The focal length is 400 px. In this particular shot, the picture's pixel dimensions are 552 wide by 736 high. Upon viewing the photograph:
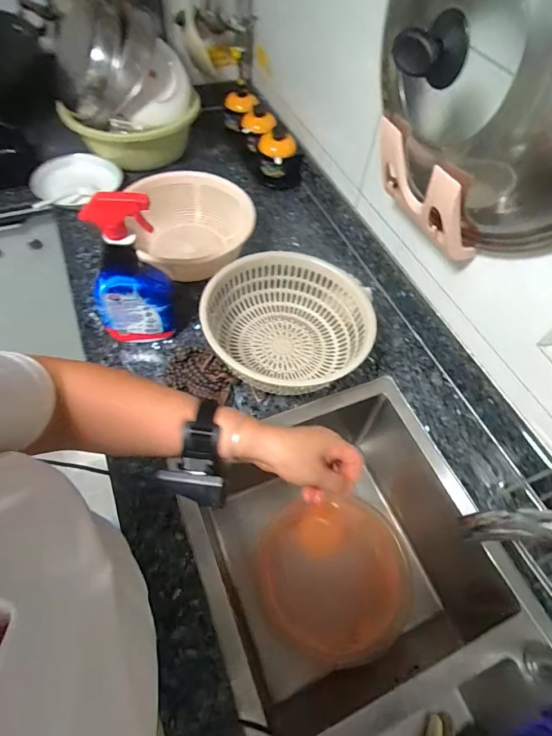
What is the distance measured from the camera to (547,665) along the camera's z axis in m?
0.499

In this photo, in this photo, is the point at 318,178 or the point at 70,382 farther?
the point at 318,178

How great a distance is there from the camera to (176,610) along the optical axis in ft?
1.701

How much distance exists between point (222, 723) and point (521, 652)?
15.53 inches

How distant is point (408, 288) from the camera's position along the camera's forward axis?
780 mm

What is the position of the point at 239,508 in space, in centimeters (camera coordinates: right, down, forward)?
(-7.2, 27.5, 79.1)

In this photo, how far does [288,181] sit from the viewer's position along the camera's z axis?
1.030 metres

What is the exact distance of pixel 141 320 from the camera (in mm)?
697

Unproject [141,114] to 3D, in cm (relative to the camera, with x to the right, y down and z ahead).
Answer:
(-30.8, -58.1, 92.7)

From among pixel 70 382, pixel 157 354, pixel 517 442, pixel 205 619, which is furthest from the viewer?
pixel 157 354

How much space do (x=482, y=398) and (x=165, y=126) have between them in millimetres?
880

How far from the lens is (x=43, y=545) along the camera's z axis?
0.271 metres

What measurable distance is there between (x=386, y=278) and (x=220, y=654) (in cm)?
70.6

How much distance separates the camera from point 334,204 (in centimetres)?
94.1

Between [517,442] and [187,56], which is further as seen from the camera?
[187,56]

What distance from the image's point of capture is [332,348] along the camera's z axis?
2.427 feet

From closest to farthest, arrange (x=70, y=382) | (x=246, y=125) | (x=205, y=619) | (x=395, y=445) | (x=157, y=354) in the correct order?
(x=70, y=382) → (x=205, y=619) → (x=157, y=354) → (x=395, y=445) → (x=246, y=125)

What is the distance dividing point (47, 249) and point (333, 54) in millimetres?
997

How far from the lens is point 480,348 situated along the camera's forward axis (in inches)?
27.80

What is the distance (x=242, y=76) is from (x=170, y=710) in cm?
144.3

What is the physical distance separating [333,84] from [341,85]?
0.96 inches

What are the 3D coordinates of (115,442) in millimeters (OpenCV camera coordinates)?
(-158, 73, 397)

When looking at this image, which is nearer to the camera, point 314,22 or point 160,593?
point 160,593
